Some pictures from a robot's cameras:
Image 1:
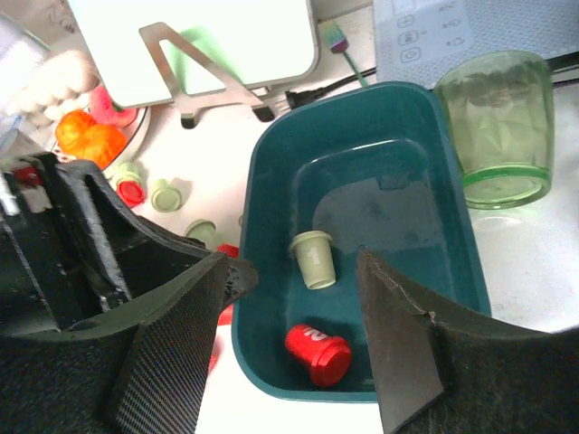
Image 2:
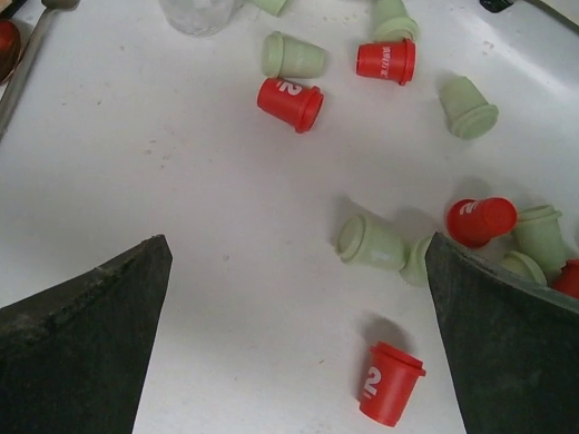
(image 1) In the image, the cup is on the right.
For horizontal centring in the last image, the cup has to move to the left.
